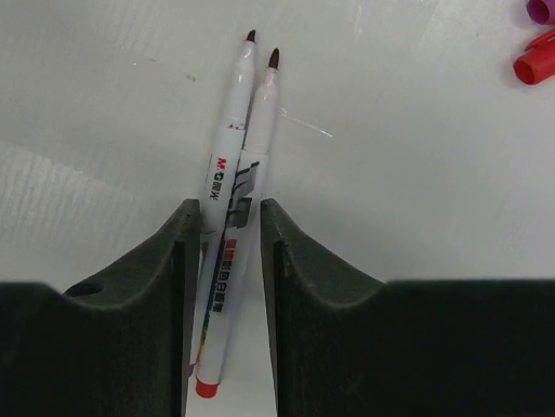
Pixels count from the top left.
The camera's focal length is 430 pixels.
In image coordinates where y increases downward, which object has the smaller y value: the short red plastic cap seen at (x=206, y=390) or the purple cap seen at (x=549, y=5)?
the purple cap
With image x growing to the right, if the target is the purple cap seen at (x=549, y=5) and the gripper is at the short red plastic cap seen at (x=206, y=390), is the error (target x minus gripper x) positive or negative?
positive
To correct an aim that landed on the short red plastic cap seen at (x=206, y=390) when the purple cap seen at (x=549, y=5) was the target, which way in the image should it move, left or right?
right
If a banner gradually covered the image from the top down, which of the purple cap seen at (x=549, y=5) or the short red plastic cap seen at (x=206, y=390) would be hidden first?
the purple cap
